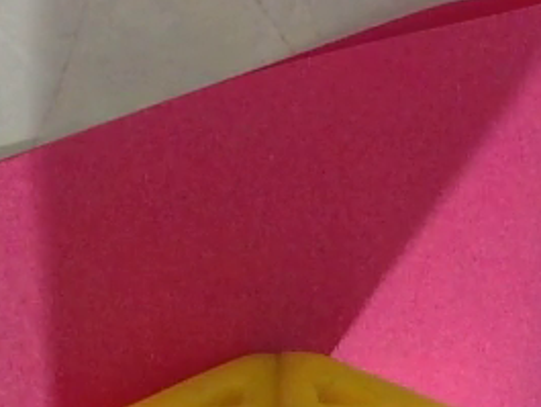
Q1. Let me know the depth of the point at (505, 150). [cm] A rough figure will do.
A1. 10 centimetres.

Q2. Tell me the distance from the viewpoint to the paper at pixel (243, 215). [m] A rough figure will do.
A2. 0.08 metres.

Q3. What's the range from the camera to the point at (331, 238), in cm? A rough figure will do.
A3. 9 centimetres.

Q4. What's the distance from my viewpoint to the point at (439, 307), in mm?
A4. 108 millimetres.

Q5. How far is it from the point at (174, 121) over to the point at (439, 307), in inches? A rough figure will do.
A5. 2 inches.

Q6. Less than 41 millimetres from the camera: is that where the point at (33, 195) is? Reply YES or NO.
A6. NO.

